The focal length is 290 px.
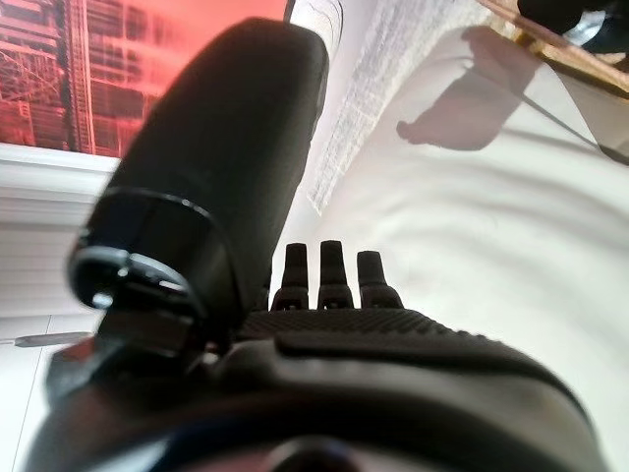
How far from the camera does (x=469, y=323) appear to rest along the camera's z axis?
0.326m

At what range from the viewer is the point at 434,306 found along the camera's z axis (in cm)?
35.9

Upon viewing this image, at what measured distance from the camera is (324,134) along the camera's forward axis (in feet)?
5.644
